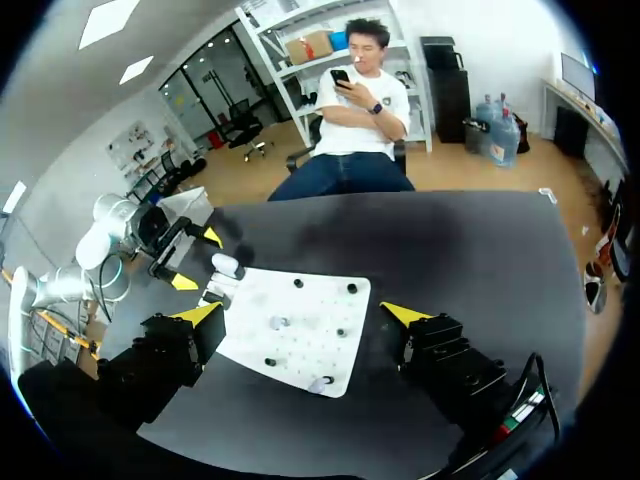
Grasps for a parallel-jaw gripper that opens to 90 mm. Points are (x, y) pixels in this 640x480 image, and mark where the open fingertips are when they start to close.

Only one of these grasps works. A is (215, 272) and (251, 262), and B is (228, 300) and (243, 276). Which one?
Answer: A

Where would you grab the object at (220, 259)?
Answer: [[224, 279], [236, 258]]

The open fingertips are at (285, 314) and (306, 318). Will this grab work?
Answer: No

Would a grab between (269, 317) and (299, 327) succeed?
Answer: Yes

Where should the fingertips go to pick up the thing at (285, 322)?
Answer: [[267, 327], [298, 322]]

